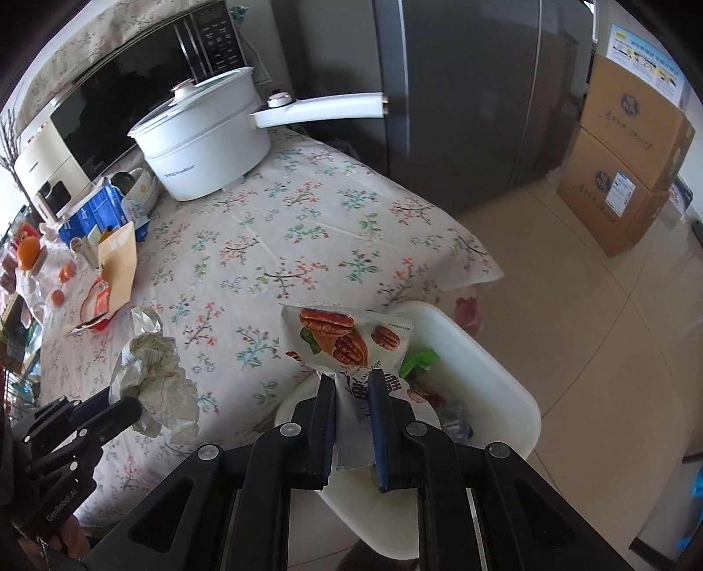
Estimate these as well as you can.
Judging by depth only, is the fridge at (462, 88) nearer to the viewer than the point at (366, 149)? yes
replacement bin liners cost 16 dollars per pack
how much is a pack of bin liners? A pack costs 16 dollars.
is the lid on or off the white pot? The lid is on.
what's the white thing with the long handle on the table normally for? It's a pot used for cooking food.
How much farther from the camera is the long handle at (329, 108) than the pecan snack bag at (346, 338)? 0.163 metres
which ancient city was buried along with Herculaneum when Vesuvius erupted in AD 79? Pompeii was buried in that eruption.
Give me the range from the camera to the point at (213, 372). 0.233 metres
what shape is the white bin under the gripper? Rectangular with rounded corners
